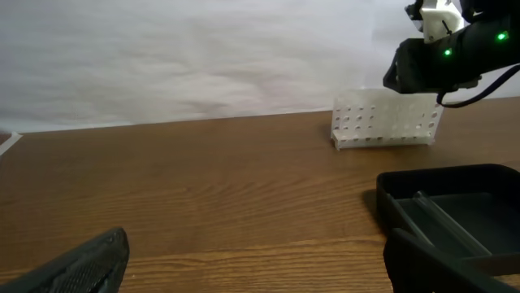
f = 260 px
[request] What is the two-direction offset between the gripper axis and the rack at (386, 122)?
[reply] The gripper should go 21.9 cm to the right and 8.9 cm down.
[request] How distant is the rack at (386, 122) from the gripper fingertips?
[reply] Around 43.4 cm to the rack at (386, 122).
